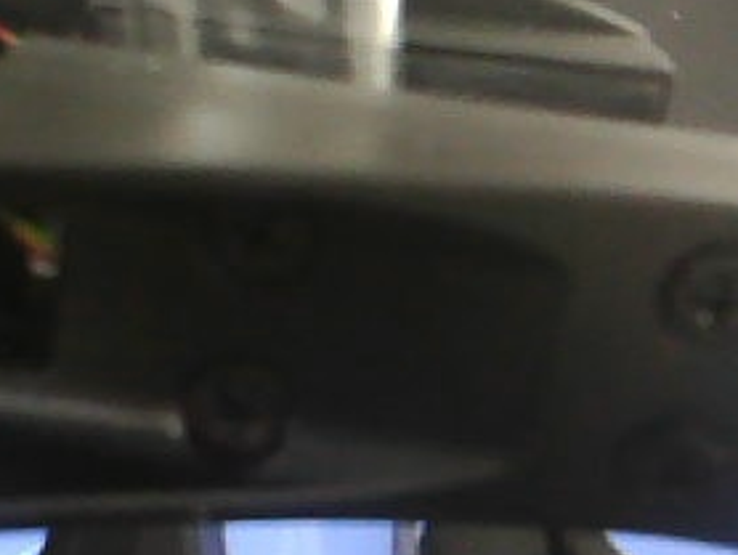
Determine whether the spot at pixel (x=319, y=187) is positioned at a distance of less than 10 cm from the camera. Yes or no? Yes.
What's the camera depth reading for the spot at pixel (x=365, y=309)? 6.7 cm.
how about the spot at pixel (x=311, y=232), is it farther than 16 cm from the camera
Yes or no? No.
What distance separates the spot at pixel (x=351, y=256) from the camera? 6.6 cm.
